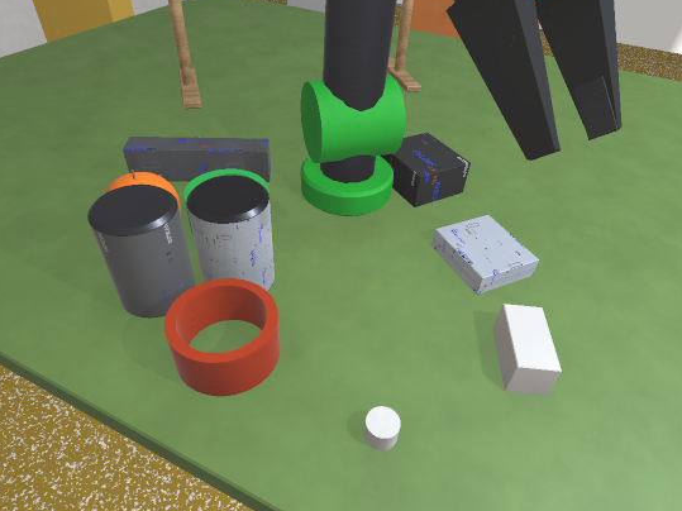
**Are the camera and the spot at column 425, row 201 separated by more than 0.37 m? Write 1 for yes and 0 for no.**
1

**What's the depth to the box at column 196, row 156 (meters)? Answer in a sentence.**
It's about 0.611 m away.

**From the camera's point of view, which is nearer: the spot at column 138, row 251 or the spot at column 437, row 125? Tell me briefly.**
Going with the spot at column 138, row 251.

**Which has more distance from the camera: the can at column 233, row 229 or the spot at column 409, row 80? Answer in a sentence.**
The spot at column 409, row 80 is more distant.

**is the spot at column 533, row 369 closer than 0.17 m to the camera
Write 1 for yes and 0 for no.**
0

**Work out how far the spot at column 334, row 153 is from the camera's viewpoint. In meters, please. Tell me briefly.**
Maybe 0.543 m.

